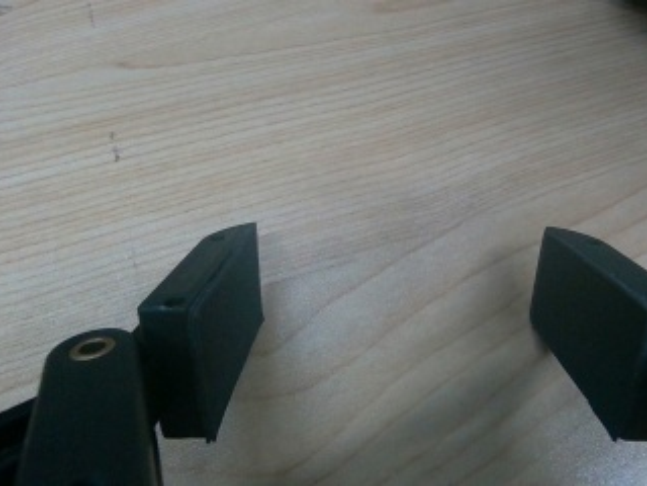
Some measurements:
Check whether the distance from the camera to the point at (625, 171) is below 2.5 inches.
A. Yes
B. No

B

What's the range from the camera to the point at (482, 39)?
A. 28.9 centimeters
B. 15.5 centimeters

B

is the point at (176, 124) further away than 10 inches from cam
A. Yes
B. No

B

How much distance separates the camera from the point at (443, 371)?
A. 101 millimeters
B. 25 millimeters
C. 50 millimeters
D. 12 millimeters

A

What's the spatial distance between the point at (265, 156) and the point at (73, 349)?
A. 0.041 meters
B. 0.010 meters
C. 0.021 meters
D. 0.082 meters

D

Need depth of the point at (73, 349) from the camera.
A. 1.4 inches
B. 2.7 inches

B

